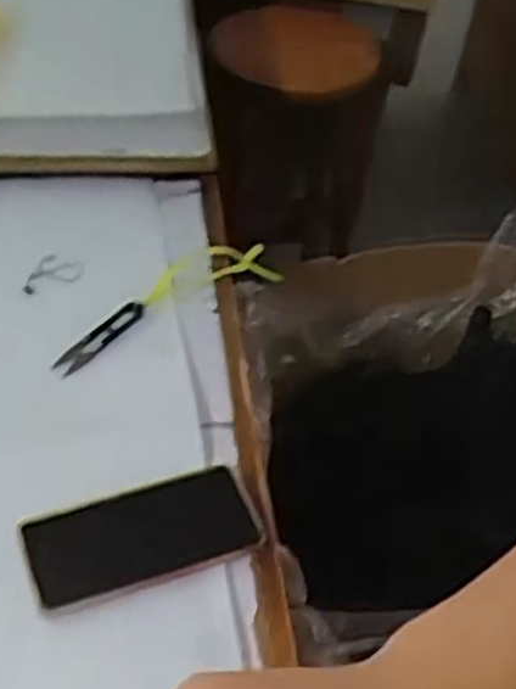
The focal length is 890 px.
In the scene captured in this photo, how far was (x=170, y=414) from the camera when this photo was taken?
2.408ft

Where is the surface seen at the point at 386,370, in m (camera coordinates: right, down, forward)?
(0.183, 0.039, 1.270)

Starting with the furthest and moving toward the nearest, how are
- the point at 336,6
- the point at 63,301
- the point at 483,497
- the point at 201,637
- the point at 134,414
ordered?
the point at 336,6, the point at 483,497, the point at 63,301, the point at 134,414, the point at 201,637

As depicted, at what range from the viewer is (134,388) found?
2.436ft

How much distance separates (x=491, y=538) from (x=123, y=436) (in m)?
0.604

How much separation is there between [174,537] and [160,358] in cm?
17.9

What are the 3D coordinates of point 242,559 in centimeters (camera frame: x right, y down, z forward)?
(-1.1, 15.3, 62.2)

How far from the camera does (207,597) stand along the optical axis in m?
0.598

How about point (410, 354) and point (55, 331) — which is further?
point (410, 354)

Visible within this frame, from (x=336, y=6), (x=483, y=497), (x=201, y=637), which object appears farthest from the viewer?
(x=336, y=6)

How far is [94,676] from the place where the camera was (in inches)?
21.53

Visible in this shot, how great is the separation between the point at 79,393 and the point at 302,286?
1.553ft

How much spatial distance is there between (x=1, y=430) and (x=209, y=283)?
0.782 feet

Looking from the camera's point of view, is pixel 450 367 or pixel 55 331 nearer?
pixel 55 331

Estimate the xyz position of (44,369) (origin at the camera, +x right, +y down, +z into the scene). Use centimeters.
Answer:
(-18.3, 2.2, 75.5)

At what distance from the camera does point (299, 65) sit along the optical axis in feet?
4.821

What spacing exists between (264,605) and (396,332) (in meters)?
0.702

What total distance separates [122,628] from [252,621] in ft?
0.293

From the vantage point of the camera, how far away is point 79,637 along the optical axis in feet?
1.851

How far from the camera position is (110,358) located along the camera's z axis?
0.750 meters

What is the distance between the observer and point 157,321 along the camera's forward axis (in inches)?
30.42

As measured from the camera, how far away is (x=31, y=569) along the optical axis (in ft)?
1.961

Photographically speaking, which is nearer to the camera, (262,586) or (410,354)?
(262,586)
